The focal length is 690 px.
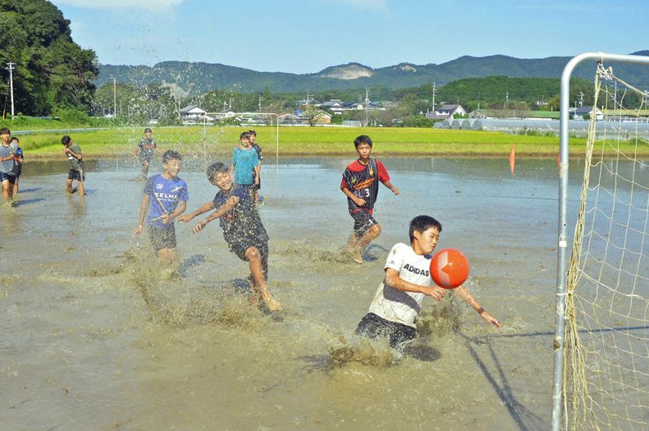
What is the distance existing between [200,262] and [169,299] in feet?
7.81

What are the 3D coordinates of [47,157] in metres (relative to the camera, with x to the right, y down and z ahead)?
(-13.54, -2.85, 33.88)

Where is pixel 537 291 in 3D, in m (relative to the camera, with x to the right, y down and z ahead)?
(2.73, 0.98, 8.82)

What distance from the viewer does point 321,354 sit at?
6.47m

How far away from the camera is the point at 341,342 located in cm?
653

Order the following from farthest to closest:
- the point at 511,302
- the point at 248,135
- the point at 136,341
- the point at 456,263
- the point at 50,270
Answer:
the point at 248,135, the point at 50,270, the point at 511,302, the point at 136,341, the point at 456,263

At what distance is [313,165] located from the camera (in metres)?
32.4

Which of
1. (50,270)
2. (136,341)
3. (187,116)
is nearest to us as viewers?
(136,341)

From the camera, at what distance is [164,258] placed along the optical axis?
29.8 feet

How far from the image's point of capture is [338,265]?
1044cm

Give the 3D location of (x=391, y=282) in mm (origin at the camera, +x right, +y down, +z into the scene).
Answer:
(533, 533, 5460)

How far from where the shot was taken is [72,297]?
8.50 m

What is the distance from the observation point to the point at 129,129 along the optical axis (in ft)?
181

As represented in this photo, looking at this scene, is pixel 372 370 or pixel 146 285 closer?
pixel 372 370

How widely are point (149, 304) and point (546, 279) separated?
17.5ft

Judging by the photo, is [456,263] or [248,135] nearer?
[456,263]

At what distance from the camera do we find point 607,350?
6688mm

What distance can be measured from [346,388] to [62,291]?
4.68 m

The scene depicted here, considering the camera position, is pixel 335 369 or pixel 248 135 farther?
pixel 248 135

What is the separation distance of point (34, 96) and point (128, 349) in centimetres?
7899

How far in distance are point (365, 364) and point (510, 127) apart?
7027 cm

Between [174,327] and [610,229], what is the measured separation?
9430 mm

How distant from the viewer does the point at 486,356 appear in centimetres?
650
